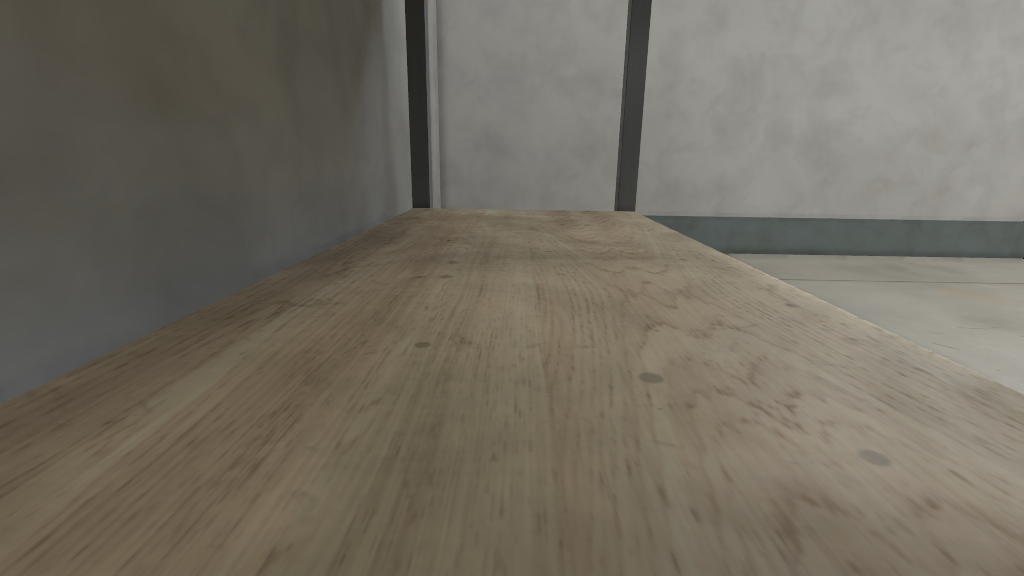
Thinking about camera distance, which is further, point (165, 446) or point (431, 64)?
point (431, 64)

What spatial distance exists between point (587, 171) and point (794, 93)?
0.823 m

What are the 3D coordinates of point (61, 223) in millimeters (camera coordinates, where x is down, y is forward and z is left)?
(-45, 336, 311)

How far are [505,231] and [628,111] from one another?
1.676 feet

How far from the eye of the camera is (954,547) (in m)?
0.161

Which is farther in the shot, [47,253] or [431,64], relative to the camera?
[431,64]

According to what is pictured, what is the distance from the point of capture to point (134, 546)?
15.6 cm

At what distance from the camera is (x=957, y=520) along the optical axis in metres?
0.173

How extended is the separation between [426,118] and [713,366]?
999mm

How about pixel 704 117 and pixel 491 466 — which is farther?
pixel 704 117

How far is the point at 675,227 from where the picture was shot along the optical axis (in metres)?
1.975

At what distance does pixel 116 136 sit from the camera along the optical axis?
381mm

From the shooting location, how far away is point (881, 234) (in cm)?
197.0

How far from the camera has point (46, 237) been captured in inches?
12.82

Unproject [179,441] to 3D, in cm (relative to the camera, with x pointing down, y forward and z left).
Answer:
(6.7, 21.3, 14.6)

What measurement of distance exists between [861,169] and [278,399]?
7.525 feet

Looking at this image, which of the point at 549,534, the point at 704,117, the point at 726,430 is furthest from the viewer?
the point at 704,117

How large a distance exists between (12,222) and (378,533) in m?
0.326

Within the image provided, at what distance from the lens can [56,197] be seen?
332mm

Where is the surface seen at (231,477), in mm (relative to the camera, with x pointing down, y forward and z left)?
(74, 190, 110)

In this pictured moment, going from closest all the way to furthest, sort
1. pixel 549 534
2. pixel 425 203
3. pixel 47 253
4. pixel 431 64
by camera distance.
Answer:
pixel 549 534, pixel 47 253, pixel 425 203, pixel 431 64

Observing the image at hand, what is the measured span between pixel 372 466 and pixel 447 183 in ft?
6.003

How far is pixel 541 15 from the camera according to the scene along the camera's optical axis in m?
1.787
